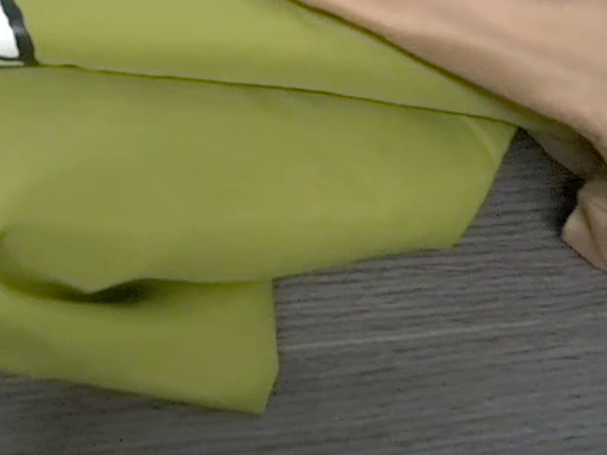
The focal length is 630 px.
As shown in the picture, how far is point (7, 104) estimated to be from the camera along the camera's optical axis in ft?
0.414

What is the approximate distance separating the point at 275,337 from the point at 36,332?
6.1cm

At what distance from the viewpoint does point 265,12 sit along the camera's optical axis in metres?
0.149

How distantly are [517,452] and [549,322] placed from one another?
0.129 ft

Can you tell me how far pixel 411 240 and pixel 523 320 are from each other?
0.140 ft

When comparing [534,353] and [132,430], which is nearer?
[132,430]

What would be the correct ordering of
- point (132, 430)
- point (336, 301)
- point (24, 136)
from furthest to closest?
1. point (336, 301)
2. point (132, 430)
3. point (24, 136)

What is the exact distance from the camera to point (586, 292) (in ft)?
0.685

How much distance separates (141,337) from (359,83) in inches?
3.10

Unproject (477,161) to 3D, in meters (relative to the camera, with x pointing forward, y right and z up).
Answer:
(0.183, 0.045, 0.018)

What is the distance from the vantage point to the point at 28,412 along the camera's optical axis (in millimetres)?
144

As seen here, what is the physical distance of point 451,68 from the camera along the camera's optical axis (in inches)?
6.19

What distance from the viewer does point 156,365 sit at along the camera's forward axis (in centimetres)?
14.3

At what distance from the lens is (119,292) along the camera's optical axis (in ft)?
0.451

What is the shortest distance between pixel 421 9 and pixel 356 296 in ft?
0.247

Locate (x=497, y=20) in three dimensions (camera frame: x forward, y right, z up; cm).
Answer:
(15.9, 4.5, 4.8)

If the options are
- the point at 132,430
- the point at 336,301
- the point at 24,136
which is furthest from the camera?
the point at 336,301

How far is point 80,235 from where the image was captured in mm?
124

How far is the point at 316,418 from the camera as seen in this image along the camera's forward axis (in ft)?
0.539

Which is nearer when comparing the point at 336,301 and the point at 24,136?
the point at 24,136

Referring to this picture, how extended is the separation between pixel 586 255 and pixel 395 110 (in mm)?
79

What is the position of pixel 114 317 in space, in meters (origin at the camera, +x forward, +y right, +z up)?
(0.133, -0.042, -0.018)

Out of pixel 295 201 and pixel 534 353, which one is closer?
pixel 295 201
